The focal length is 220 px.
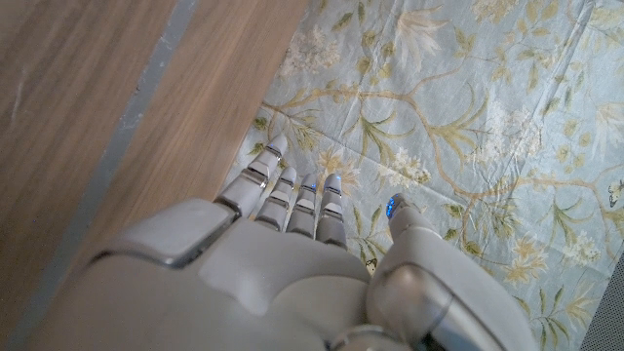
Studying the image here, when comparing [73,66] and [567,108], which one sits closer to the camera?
[73,66]

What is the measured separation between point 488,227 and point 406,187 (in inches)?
7.34

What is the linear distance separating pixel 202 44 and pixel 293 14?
0.26 m

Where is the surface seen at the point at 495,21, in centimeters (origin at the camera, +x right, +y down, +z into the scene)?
(34.1, -28.2, 41.0)

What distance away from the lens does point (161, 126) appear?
219mm

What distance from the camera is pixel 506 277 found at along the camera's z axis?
453mm

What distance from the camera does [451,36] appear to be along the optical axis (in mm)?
417

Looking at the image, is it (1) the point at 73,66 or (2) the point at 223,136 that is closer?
(1) the point at 73,66

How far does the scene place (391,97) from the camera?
432 mm

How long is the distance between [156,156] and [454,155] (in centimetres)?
49.0

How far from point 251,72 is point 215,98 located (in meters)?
0.09

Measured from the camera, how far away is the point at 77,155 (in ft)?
0.51

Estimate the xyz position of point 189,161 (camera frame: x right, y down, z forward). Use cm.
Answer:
(-17.0, -2.7, 29.1)

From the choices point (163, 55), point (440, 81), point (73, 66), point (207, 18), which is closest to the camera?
point (73, 66)

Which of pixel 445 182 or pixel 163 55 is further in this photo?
pixel 445 182

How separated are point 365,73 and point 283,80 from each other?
0.17m

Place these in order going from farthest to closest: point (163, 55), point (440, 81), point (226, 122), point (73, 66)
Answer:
point (440, 81) > point (226, 122) > point (163, 55) > point (73, 66)

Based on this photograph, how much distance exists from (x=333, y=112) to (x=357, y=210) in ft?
0.62

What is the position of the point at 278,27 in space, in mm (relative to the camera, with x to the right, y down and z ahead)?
(-65, -250, 377)

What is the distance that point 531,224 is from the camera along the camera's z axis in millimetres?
444

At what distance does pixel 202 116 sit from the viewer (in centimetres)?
27.6

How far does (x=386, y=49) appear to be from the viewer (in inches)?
16.94

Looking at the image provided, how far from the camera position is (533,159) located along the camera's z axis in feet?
1.41
